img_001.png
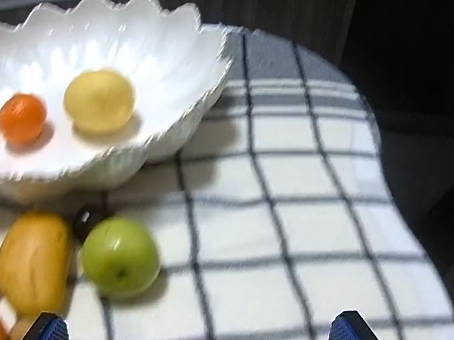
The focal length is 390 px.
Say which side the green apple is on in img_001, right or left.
Left

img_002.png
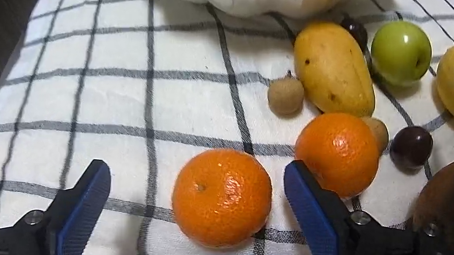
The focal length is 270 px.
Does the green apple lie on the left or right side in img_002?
Right

